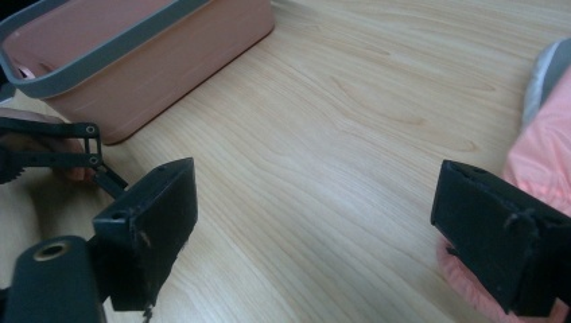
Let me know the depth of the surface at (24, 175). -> That's 29.3 centimeters.
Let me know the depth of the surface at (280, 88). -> That's 29.3 centimeters.
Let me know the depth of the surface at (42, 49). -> That's 35.0 centimeters.
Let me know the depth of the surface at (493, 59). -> That's 25.6 centimeters.
